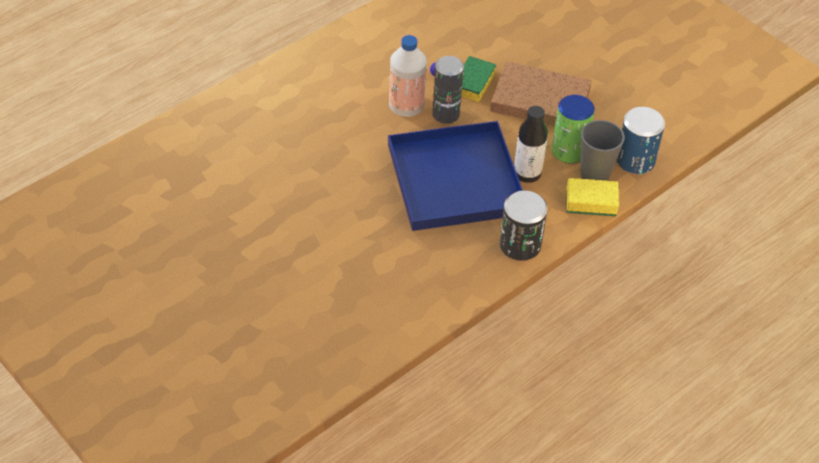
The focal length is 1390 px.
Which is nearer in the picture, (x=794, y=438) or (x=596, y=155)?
(x=596, y=155)

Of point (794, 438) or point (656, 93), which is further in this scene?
point (794, 438)

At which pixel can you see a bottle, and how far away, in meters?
[531,146], 2.491 meters

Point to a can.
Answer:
[447,89]

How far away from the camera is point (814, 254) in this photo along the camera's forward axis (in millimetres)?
3406

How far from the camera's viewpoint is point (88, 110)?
3.64 metres

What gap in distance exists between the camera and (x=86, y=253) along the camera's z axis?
2.42 m

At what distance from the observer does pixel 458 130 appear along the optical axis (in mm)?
2624

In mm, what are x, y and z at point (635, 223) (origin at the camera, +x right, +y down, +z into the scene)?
(561, -20, 3452)

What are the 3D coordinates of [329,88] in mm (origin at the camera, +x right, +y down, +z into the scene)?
(-155, -279, 2709)

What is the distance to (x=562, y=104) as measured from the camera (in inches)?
99.48

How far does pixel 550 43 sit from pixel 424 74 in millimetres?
340

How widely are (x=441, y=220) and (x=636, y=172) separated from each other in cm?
38.8

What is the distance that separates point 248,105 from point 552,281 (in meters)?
0.99

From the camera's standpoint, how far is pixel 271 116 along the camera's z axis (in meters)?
2.65

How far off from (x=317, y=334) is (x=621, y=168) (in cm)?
67.3

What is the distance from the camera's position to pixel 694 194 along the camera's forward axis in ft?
11.55

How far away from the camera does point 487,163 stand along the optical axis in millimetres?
2589

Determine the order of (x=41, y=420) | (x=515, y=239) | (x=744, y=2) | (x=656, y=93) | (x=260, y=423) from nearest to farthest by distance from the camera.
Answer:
(x=260, y=423), (x=515, y=239), (x=656, y=93), (x=41, y=420), (x=744, y=2)
